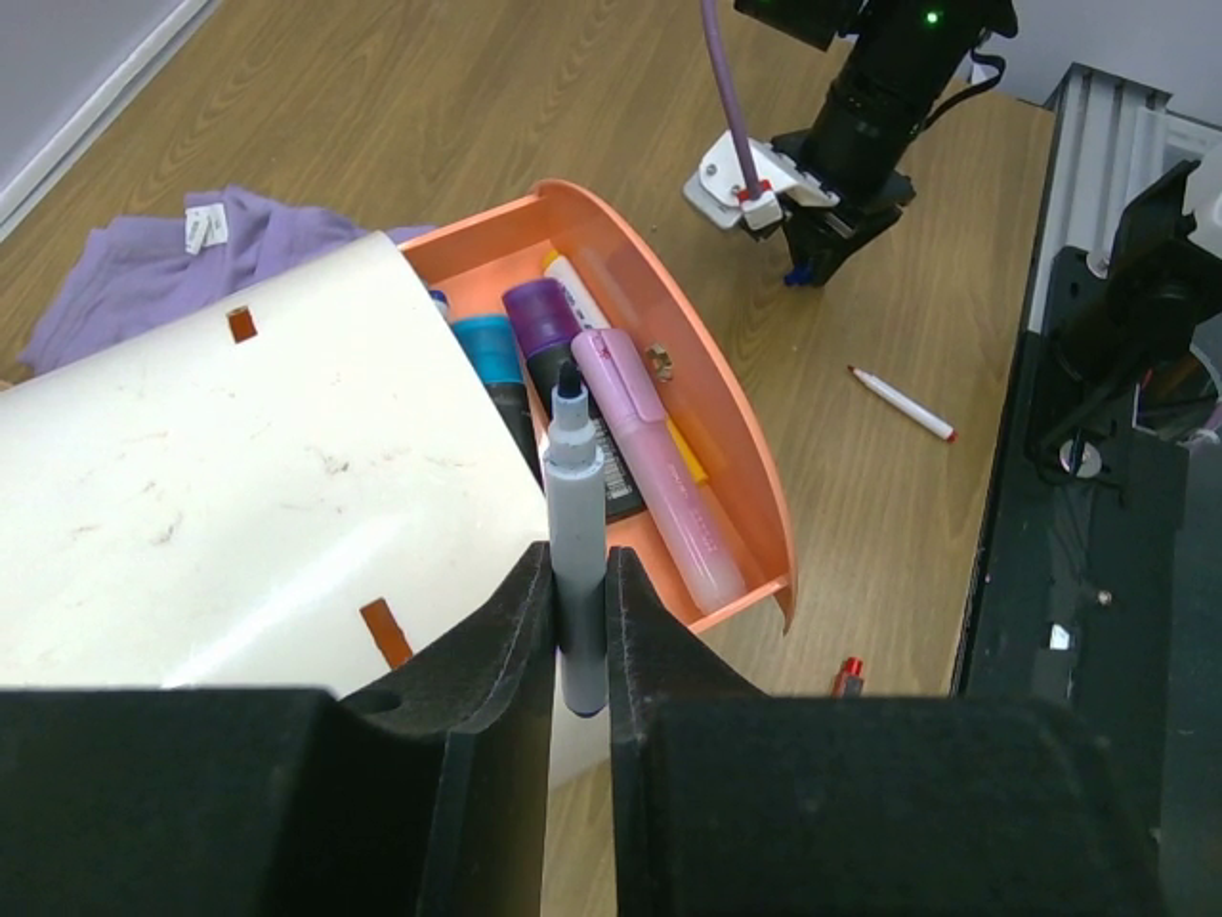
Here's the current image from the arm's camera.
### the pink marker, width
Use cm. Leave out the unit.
1.9

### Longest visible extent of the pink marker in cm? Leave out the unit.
11.5

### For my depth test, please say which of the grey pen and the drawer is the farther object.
drawer

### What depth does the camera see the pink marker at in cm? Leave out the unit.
27.7

